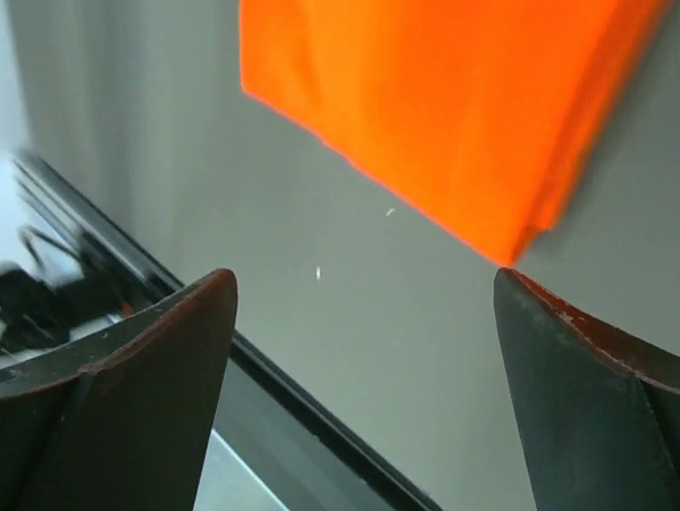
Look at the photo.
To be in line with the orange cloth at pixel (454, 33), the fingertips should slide 3.8cm right.
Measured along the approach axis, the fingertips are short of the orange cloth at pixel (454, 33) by 12.5cm.
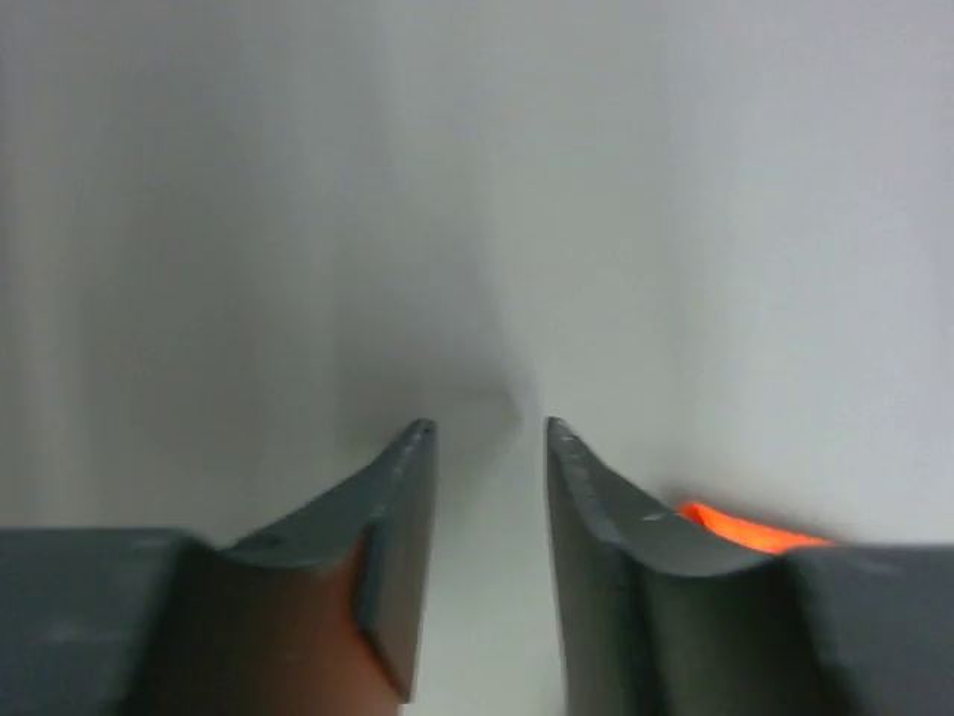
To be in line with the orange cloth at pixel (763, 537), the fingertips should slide 8.0cm right.
